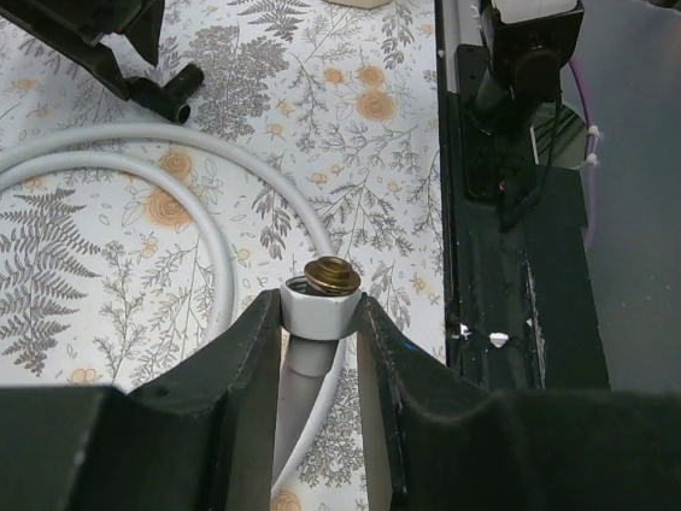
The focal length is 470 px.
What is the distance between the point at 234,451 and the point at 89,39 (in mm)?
370

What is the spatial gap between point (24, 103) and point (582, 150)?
0.54m

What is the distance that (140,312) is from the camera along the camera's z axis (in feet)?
1.17

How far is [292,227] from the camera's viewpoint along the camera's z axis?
40.3 cm

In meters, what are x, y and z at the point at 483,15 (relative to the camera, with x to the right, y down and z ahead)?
(0.116, -0.195, 0.382)

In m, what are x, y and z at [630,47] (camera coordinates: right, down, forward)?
(0.345, -0.247, 0.563)

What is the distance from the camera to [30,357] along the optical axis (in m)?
0.33

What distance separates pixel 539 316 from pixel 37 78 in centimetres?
50.8

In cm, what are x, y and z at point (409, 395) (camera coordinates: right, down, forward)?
(1.1, 2.2, 7.3)

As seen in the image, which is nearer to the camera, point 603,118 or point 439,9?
point 603,118

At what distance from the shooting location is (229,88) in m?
0.46

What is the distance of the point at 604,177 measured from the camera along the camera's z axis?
47.2cm

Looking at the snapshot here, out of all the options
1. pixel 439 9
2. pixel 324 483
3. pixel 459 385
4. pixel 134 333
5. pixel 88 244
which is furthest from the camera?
pixel 439 9

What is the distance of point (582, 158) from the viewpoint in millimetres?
475

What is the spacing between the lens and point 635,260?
0.43 m

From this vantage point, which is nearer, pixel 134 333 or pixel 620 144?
pixel 134 333

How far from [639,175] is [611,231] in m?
0.08

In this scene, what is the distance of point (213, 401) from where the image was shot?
0.07 m

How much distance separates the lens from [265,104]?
457 mm

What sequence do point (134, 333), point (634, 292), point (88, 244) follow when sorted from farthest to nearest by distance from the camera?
point (634, 292), point (88, 244), point (134, 333)

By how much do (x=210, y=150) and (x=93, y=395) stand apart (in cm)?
41.5

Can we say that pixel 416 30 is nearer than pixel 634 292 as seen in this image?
No

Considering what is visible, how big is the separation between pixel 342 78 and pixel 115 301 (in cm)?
30.7
